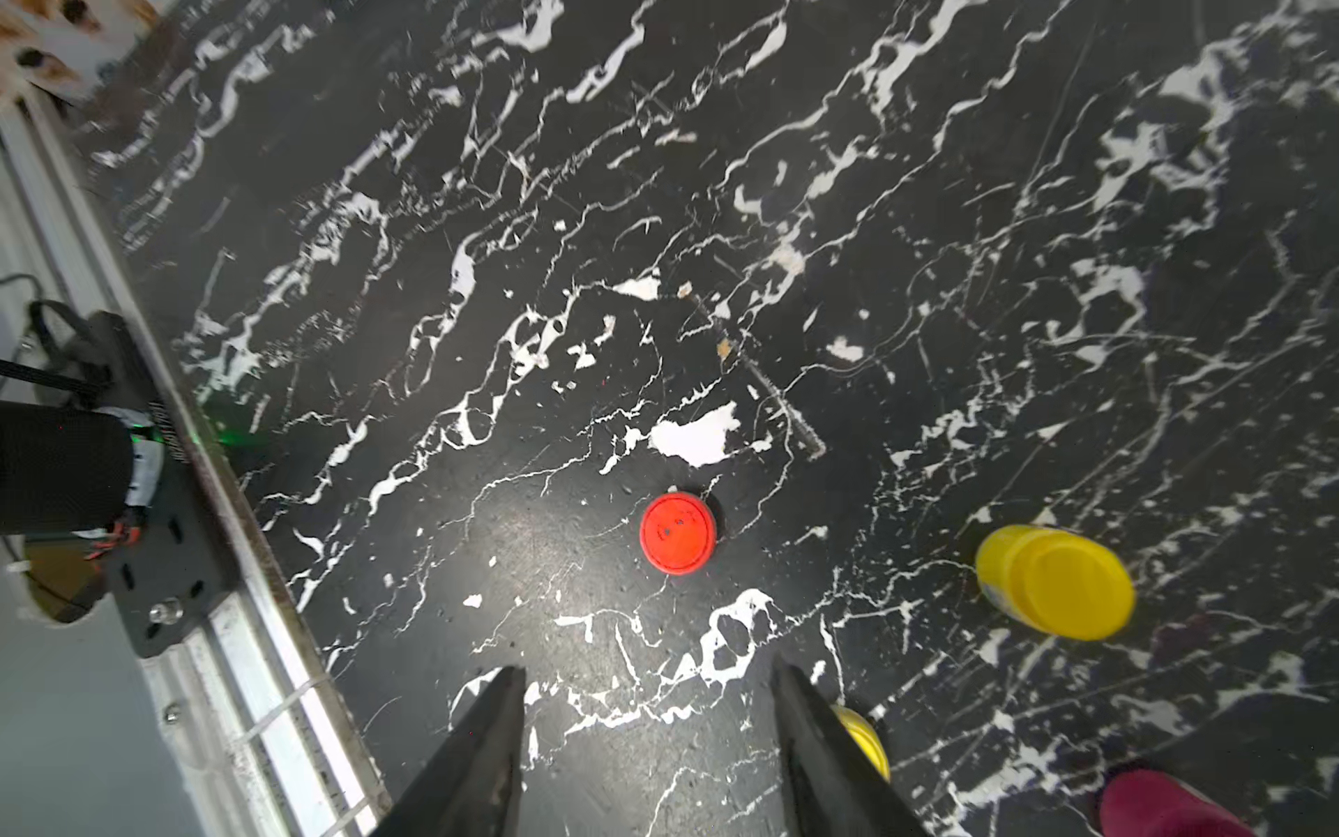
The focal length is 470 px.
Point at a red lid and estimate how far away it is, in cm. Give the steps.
Pixel: (677, 534)
Edge pixels: (642, 519), (715, 547)
Apparent span = sqrt((715 - 642)^2 + (547 - 519)^2) = 78 px
Actual span ≈ 3.4 cm
Distance = focal length * actual span / apparent span = 470 * 3.4 / 78 = 20.5 cm
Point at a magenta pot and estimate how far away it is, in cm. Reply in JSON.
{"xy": [1160, 804], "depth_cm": 15.5}
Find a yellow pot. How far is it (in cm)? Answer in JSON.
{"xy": [1050, 579], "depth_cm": 15.4}
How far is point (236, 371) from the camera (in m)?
0.280
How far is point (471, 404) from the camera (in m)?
0.244
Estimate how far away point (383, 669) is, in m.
0.238
